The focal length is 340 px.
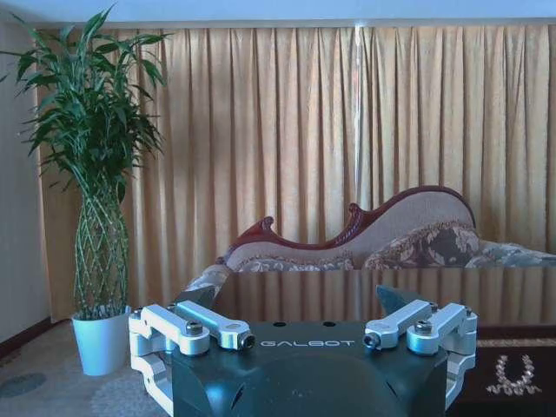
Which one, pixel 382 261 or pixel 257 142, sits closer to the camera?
pixel 382 261

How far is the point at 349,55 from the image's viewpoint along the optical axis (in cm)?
269.1

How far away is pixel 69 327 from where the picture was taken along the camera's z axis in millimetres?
2652

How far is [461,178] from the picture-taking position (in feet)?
9.120

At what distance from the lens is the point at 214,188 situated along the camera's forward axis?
275.8 centimetres

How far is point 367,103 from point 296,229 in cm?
115.1

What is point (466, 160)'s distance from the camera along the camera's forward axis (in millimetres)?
2791

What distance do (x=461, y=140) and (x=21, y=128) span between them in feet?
11.088

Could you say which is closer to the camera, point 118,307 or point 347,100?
point 118,307

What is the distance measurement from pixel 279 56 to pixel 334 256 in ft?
5.446

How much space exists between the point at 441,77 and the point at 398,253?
1.663m

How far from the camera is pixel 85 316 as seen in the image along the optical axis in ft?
6.666

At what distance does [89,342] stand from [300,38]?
2584mm

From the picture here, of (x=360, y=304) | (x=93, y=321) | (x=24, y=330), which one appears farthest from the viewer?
(x=24, y=330)

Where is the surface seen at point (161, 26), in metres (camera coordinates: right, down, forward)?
(-0.898, -1.420, 2.586)

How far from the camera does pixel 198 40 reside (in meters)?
2.673

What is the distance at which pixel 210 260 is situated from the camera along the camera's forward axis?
9.076 ft

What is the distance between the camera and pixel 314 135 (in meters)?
2.717

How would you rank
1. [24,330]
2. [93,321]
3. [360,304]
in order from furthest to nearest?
1. [24,330]
2. [93,321]
3. [360,304]

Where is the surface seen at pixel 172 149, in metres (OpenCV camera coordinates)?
(-0.847, -0.501, 2.713)

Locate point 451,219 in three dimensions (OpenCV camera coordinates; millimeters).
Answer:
(1090, 41, 2158)

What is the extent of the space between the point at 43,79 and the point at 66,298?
1.763 m

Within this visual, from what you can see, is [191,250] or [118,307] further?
[191,250]
